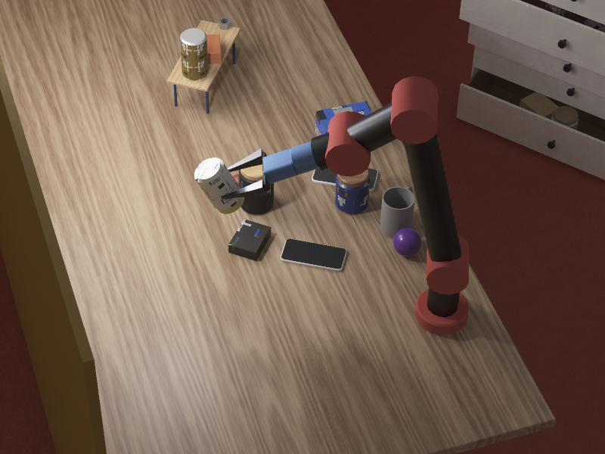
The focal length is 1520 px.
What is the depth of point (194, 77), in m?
3.814
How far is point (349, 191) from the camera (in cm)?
359.5
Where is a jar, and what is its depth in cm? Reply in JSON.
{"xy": [218, 185], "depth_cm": 315.0}
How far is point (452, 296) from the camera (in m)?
3.350
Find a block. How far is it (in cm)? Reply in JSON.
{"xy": [214, 49], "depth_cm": 385.8}
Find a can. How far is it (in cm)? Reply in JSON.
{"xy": [193, 54], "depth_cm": 375.8}
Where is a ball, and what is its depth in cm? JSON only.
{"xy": [407, 242], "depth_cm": 351.8}
